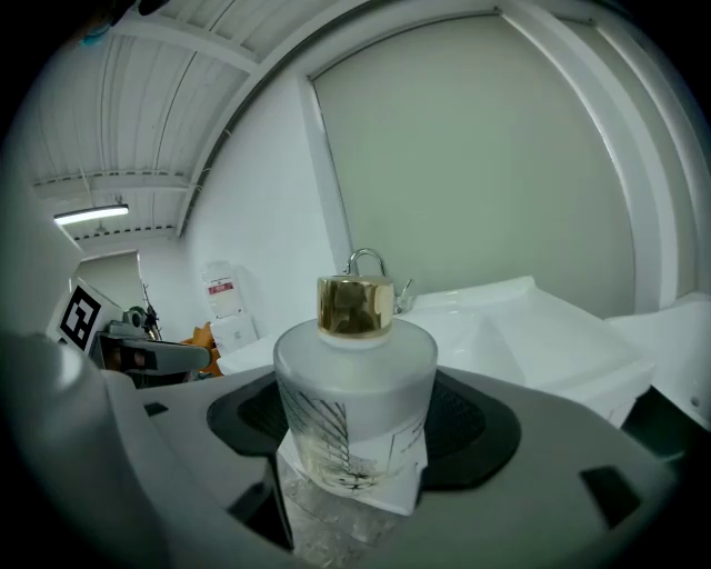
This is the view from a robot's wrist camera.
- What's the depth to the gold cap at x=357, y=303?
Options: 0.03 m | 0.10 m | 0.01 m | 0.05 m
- 0.05 m
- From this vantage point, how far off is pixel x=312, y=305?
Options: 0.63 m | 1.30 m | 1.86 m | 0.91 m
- 0.91 m
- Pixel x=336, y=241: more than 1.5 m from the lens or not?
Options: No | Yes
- No
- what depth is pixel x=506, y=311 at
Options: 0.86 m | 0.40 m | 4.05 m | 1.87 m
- 0.40 m
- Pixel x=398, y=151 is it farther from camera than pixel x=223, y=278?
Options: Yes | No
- No
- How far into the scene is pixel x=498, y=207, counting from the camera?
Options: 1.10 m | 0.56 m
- 0.56 m
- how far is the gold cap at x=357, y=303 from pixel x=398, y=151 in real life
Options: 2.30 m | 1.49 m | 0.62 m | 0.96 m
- 0.96 m
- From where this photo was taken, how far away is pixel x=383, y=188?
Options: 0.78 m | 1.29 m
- 0.78 m
